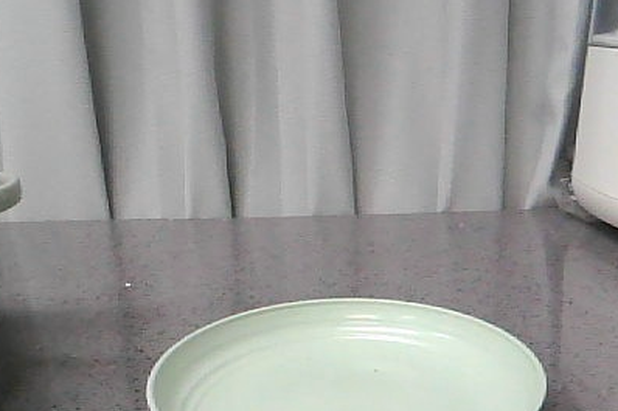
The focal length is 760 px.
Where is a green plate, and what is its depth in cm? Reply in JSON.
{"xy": [320, 373], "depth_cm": 42.9}
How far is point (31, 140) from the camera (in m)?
0.75
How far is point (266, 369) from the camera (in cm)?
43.0
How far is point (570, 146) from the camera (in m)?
0.77
